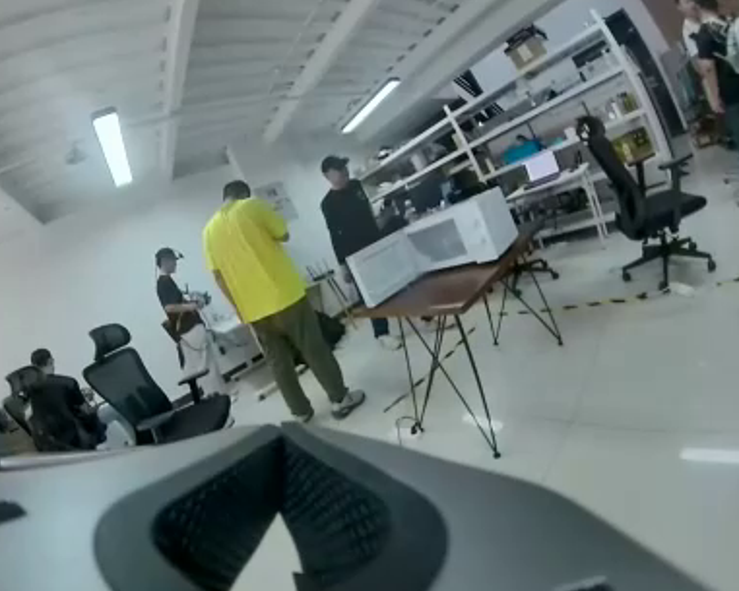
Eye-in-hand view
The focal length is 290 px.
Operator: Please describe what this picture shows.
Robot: The picture shows a tilted view of a bright workshop or laboratory in which several people stand or sit among office chairs, shelving and tables, one of which holds a white microwave with its door open.
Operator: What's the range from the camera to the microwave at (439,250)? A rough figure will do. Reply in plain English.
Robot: The microwave at (439,250) is at a depth of 1.4 meters.
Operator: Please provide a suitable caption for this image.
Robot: A robot's view of people at work in a white-walled workshop.
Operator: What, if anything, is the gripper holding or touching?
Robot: The gripper does not appear to be holding or touching any object.
